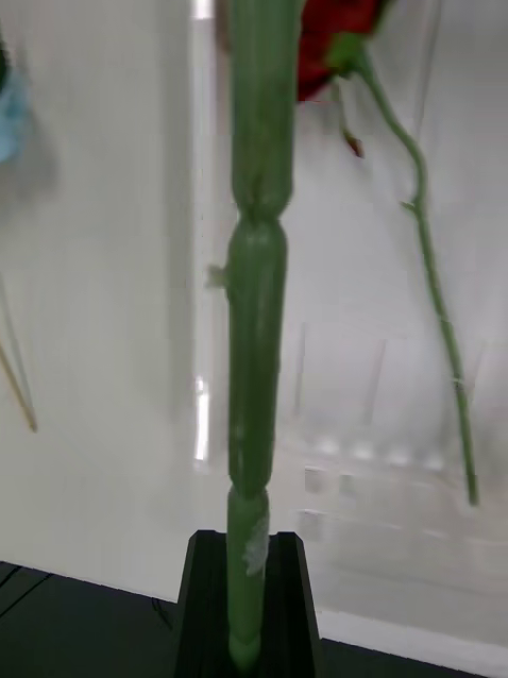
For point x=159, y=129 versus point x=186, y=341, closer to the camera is point x=159, y=129.
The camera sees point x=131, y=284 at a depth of 302 millimeters.
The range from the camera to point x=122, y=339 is 319 millimeters.
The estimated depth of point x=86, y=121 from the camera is 267 millimeters.
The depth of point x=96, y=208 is 287 millimeters.
